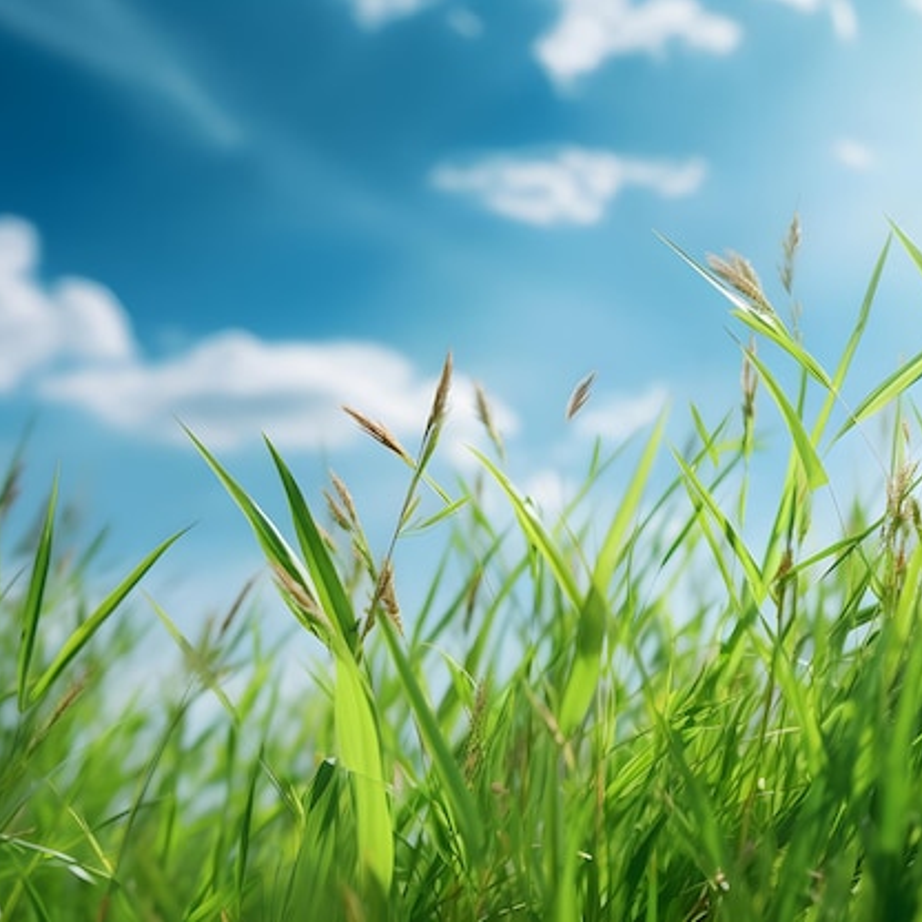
Width of the yellow-green grass blade at [601, 592] please. Report lengths in cm.
0.8 centimetres wide.

Teleop here, how wide is the blade of grass at [36, 597] so I can set the jaws, in cm?
Looks like 0.8 centimetres.

What's the camera depth reading for the dried seed head at [439, 397], in cm?
Looks like 84.5 centimetres.

Tell me how long the dried seed head at [439, 397] is, end to end. Report lengths in cm.
Around 3.5 centimetres, longest side.

